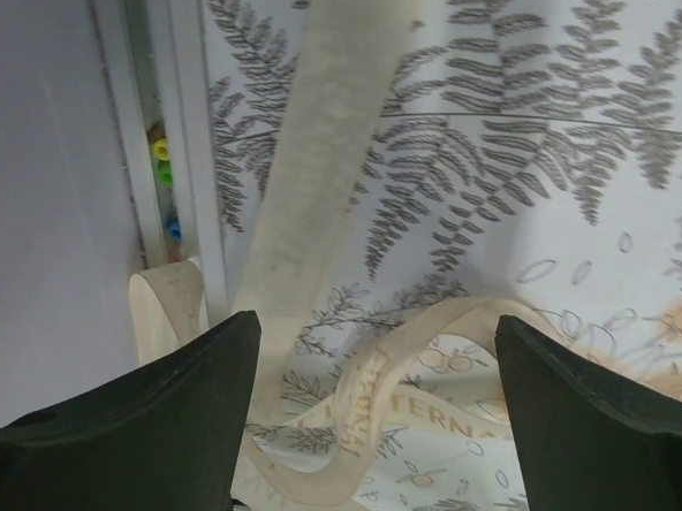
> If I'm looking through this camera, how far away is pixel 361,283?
Approx. 16.4 centimetres
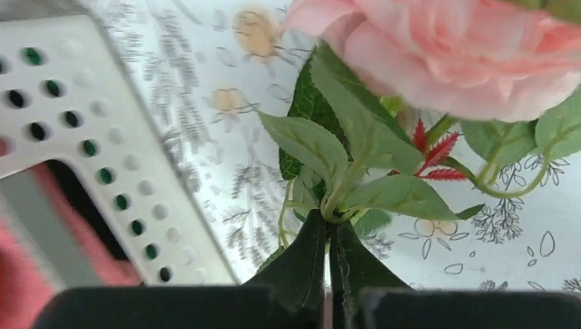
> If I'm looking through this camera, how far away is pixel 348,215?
Approx. 13.1 centimetres
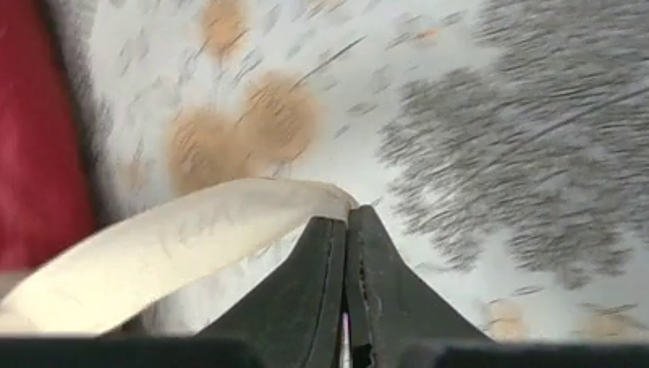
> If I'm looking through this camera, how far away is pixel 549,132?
Approx. 18.4 centimetres
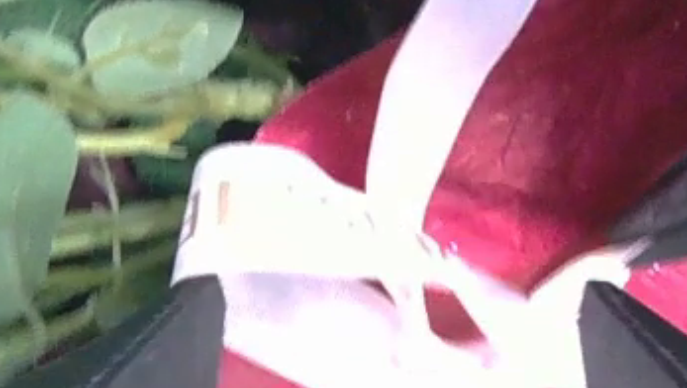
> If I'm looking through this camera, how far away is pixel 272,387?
Approx. 18.5 centimetres
